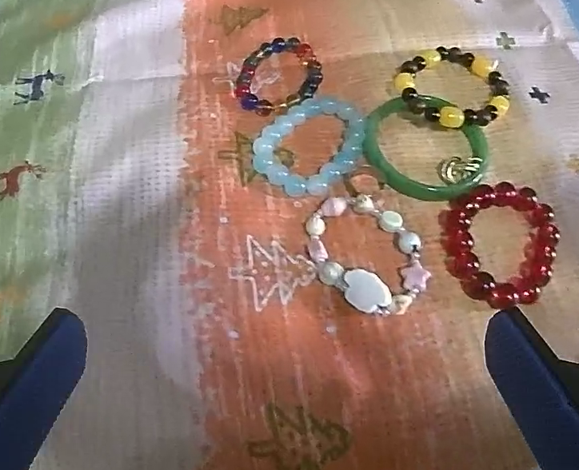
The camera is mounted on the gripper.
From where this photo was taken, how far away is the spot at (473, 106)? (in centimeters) Maybe 28.5 centimeters.
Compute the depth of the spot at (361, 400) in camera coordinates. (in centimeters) The spot at (361, 400) sits about 20.0 centimeters away.
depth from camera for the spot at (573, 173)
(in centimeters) Its depth is about 26.1 centimeters.
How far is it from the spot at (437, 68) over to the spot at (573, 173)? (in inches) Close to 4.4 inches.
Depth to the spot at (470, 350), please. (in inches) It's about 8.3 inches away.
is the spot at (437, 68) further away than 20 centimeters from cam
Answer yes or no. Yes.
